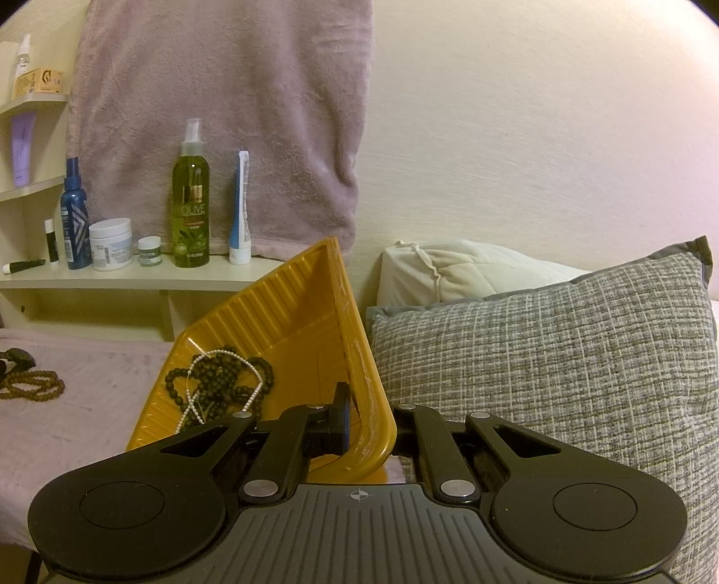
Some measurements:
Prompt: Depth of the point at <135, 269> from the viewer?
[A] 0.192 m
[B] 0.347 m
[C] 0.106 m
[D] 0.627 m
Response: [B]

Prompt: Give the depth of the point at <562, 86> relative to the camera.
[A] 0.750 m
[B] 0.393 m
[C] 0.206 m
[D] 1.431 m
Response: [B]

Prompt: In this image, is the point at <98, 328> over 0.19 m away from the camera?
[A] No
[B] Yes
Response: [B]

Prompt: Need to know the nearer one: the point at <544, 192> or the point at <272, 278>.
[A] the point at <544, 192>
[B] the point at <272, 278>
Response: [B]

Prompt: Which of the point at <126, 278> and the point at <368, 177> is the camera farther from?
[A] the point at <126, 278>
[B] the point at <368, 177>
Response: [B]

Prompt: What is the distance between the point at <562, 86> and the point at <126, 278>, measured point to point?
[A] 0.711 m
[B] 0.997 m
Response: [A]

